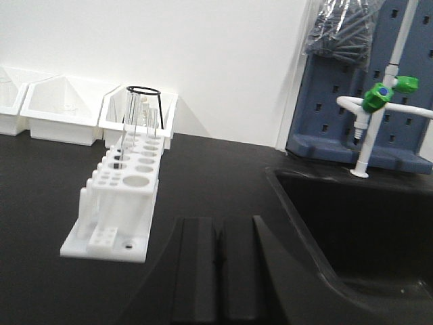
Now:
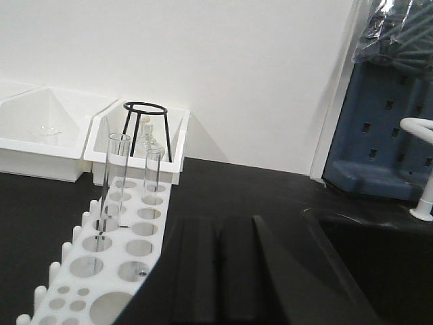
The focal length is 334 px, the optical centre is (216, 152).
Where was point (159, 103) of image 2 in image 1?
[153, 87]
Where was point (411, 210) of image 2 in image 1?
[351, 170]
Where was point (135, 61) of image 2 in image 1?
[134, 55]
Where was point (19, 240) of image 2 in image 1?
[59, 175]
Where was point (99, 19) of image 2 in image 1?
[105, 22]
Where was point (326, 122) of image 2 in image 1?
[287, 103]
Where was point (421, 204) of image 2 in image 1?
[358, 165]
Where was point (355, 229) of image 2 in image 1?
[304, 181]
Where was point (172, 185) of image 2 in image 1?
[165, 149]
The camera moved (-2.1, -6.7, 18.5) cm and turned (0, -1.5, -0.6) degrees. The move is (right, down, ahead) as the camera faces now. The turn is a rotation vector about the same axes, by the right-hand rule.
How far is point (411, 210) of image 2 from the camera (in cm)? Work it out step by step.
In image 1: (351, 170)
Lens distortion: small
Without the rotation = (351, 170) rotated by (0, 1.5, 0.6) degrees = (361, 172)
Disparity in x = 361 − 411 = -50 px
Pixels from centre = 361 − 216 = 145 px
Depth = (focal length × move right − pixels from centre × move ahead) ÷ disparity = (334 × (-2.1) − 145 × 18.5) ÷ (-50) = (-701.4 − 2682.5) ÷ (-50) = -3383.9 ÷ (-50) = 67.7 cm
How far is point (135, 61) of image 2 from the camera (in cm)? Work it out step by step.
In image 1: (134, 55)
Lens distortion: small
Without the rotation = (134, 55) rotated by (0, 1.5, 0.6) degrees = (144, 55)
Disparity in x = 144 − 135 = 9 px, too small to triangulate
Depth by eye ≈ 70.4 cm
